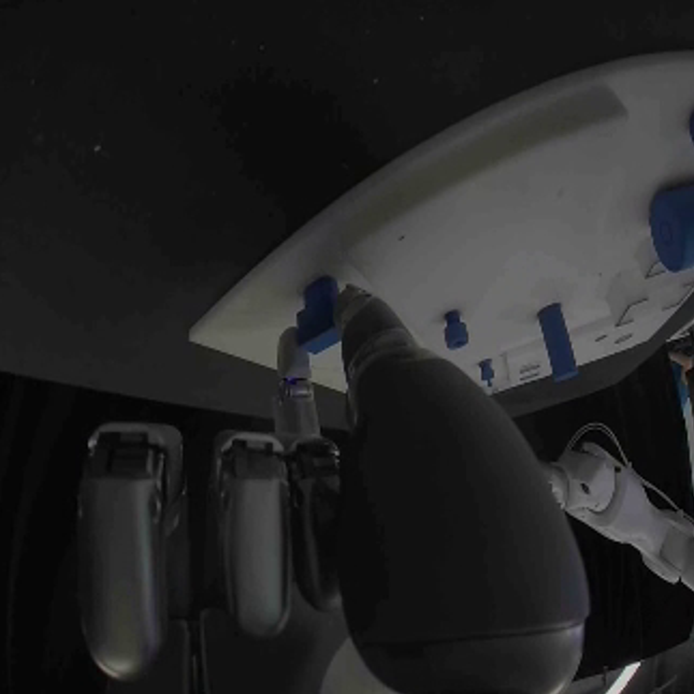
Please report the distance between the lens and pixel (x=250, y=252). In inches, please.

About 5.1 inches from the camera.

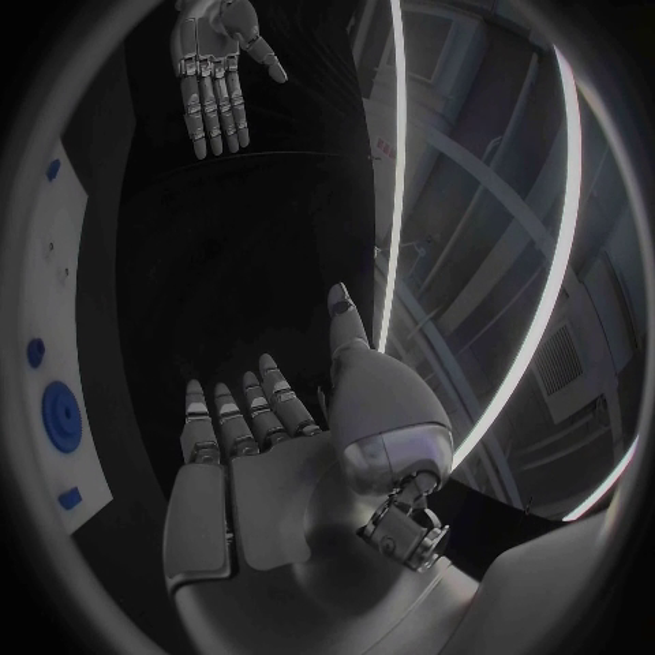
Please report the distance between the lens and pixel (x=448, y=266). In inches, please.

About 63.1 inches from the camera.

